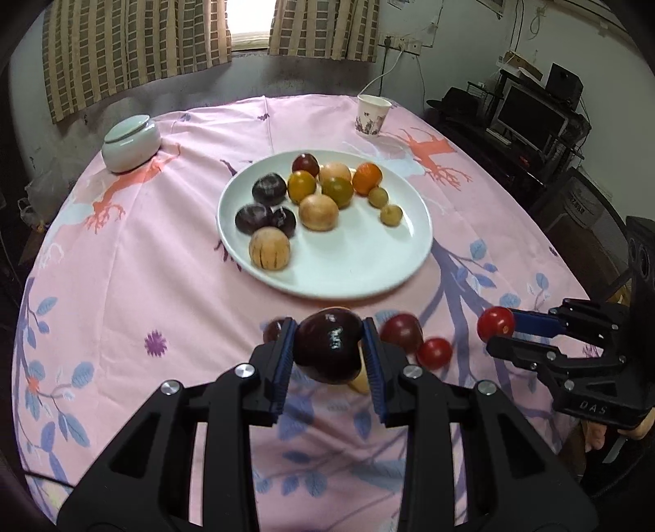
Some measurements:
camera depth of the dark plum at pixel x=328, y=346: 10.7 centimeters
measured depth of the pink tablecloth at pixel x=164, y=287: 23.0 centimeters
closer to viewer the point at x=291, y=386 vs the point at x=218, y=199: the point at x=291, y=386
the point at x=274, y=473 depth value: 14.1 centimeters
camera proximity the point at x=228, y=340 vs the point at x=489, y=94: the point at x=228, y=340
front-most of the point at x=519, y=195, the point at x=508, y=118: the point at x=519, y=195
